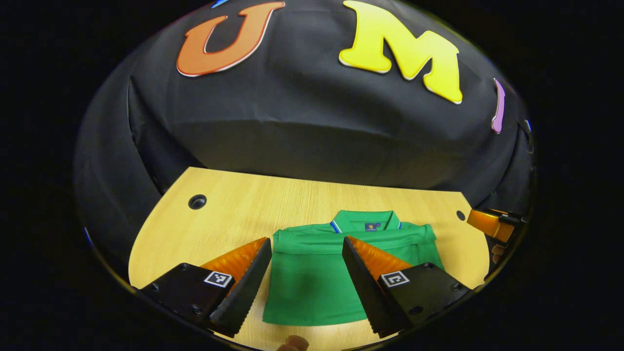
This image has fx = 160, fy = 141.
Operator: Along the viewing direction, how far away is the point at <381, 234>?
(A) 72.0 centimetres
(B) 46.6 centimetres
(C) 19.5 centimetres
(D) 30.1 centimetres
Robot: D
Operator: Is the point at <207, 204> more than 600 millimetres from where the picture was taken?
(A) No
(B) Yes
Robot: A
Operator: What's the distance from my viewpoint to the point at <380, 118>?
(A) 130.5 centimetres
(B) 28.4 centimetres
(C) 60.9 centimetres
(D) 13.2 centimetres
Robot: B
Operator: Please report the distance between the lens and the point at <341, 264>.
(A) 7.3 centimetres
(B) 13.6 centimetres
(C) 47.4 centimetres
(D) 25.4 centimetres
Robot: D
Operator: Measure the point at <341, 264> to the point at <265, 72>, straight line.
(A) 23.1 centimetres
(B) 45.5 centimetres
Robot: B
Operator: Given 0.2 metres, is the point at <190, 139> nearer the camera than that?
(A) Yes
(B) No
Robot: B
